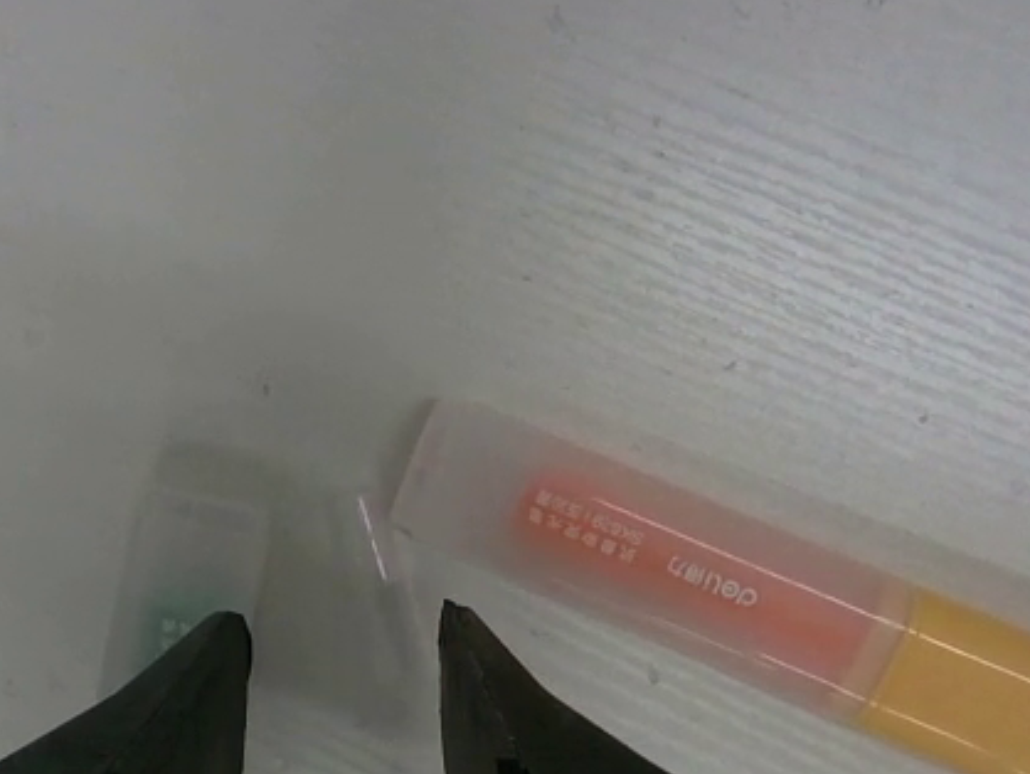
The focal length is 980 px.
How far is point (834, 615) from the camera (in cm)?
14.2
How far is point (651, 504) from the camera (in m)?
0.147
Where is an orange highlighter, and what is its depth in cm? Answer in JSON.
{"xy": [895, 659], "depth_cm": 14.1}
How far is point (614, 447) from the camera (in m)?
0.158
